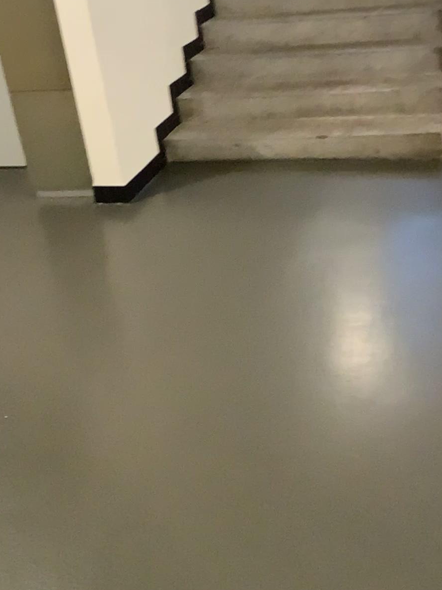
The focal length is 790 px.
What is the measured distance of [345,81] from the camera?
4373 mm

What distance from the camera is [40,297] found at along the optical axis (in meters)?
3.15

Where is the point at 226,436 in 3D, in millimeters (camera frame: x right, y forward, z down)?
(17, 2293, 396)

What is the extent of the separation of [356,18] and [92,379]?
3086 mm

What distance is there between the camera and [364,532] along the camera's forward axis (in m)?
1.92

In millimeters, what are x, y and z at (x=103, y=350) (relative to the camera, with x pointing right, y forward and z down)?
(-399, 2759, 185)

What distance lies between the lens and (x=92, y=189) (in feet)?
13.1

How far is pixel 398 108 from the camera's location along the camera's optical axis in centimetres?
415

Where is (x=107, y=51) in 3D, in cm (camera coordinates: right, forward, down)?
(-55, 372, -116)

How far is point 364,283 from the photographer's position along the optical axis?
2.92 m

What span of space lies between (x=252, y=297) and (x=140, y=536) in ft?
3.73

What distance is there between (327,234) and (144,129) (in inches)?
49.0

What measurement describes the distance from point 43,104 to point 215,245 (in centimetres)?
123

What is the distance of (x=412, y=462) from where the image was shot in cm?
210

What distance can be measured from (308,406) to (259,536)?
0.50m

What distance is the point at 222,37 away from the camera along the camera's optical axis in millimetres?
4848

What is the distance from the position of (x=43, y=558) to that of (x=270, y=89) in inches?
124

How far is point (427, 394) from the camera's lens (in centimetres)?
232
